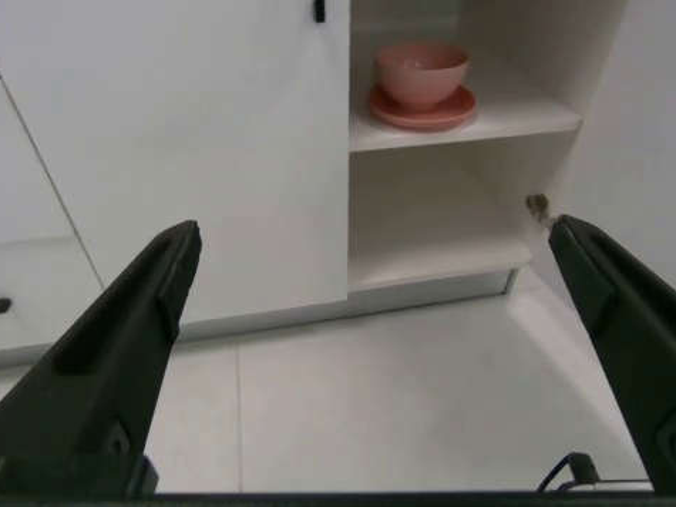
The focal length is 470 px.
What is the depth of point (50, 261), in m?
0.670
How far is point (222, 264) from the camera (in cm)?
73.8
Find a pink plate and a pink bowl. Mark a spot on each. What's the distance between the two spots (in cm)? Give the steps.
Pink plate: pixel (453, 111), depth ≈ 70.0 cm
Pink bowl: pixel (427, 57), depth ≈ 76.2 cm
Offset across the image ≈ 11.3 cm
Depth offset = 76.2 − 70.0 = 6.2 cm
Total distance = √(offset across the image² + depth offset²) = √(11.3² + 6.2²) = 12.9 cm
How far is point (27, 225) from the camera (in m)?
0.627
